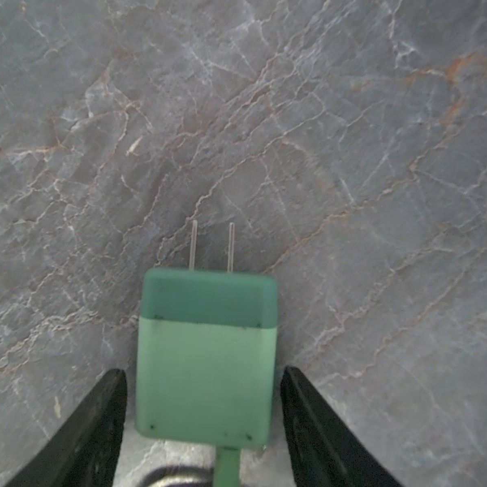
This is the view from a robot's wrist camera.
**how much to move the arm left or right and up or down so it lines up with the green charger plug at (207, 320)
Options: 0.002 meters to the right, 0.030 meters down | 0.002 meters to the right, 0.030 meters up**
0.002 meters to the right, 0.030 meters up

**Camera-to-green charger plug range?
Options: 0.807 meters | 0.174 meters | 0.081 meters | 0.374 meters**
0.081 meters

